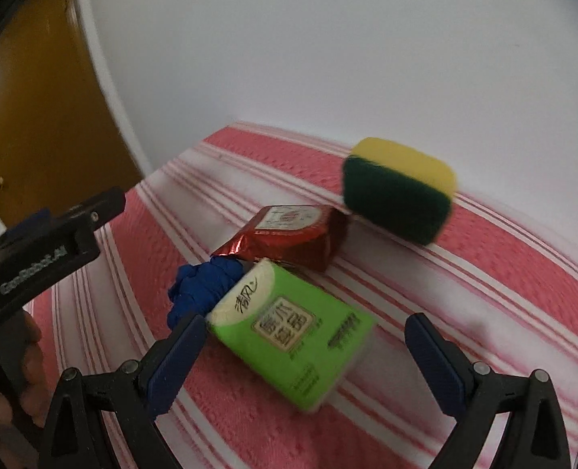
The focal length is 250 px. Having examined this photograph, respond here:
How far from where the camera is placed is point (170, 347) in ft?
0.252

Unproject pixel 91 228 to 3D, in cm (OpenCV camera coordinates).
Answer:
(-9.1, -0.4, 8.6)

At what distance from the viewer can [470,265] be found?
13.3cm

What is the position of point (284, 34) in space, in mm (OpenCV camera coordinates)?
(-8, -216, 202)

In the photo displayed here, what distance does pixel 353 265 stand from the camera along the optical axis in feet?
0.497

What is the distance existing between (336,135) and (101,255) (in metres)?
0.289

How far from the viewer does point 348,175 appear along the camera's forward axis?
14.8cm

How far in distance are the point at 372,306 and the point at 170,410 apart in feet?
0.440

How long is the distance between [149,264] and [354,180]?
17.0 cm

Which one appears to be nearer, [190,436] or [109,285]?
[190,436]

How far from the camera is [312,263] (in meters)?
0.137

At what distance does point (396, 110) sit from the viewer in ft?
0.631

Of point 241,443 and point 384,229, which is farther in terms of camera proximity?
point 384,229

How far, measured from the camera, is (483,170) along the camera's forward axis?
0.541 feet

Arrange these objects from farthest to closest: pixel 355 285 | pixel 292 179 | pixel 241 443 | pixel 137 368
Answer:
1. pixel 292 179
2. pixel 355 285
3. pixel 241 443
4. pixel 137 368

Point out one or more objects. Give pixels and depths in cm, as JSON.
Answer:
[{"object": "red foil packet", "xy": [298, 236], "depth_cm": 13.6}, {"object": "red-and-white striped cloth", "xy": [483, 281], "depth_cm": 12.3}, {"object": "crumpled blue cloth", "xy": [201, 289], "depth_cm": 12.8}, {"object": "yellow-and-green sponge", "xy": [399, 192], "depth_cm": 13.1}, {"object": "green tissue pack", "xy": [294, 331], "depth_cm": 10.4}]

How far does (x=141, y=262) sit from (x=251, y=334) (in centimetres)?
13.7

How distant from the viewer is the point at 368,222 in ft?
0.566
